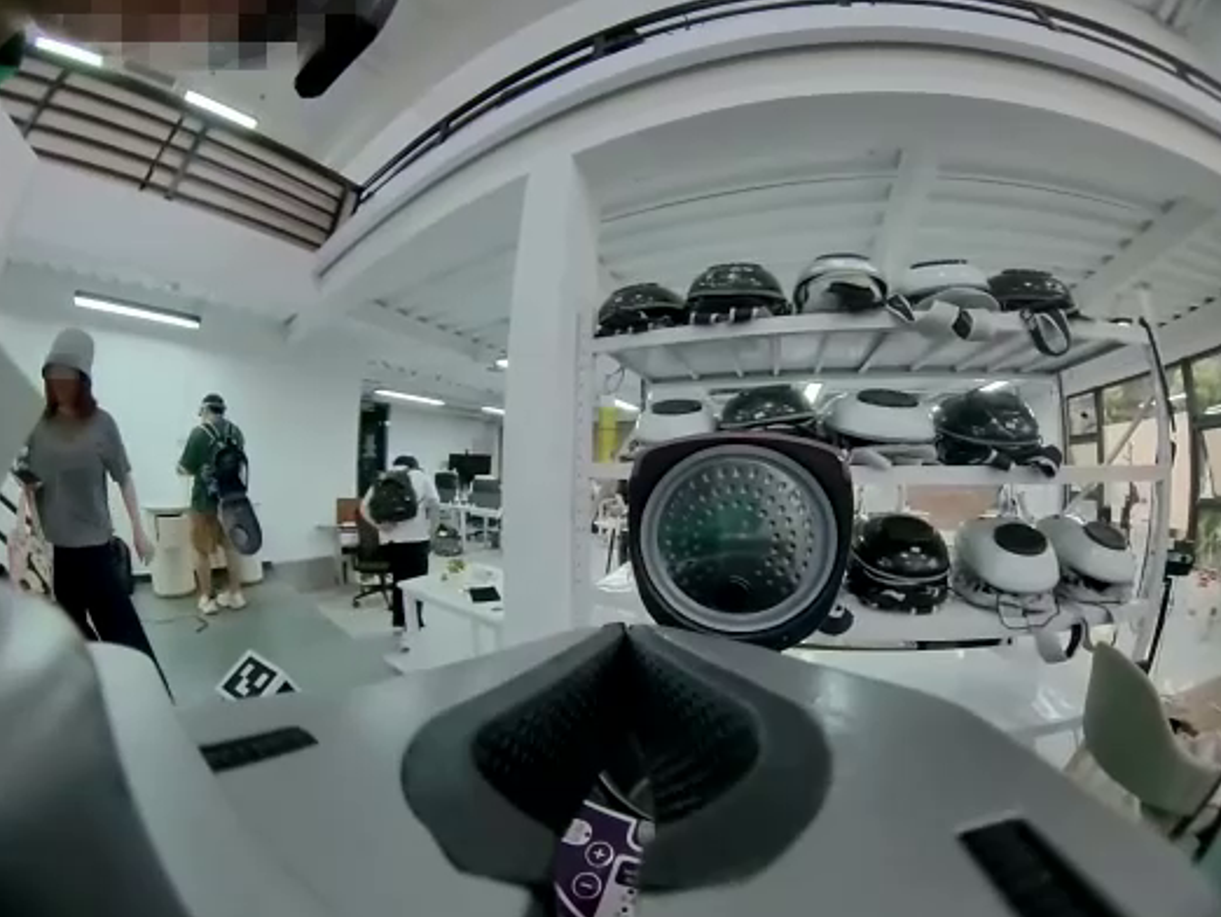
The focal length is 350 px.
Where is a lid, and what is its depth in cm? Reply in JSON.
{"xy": [740, 536], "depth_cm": 41.5}
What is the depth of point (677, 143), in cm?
109.2
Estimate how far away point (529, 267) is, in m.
1.185
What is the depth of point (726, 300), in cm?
96.3
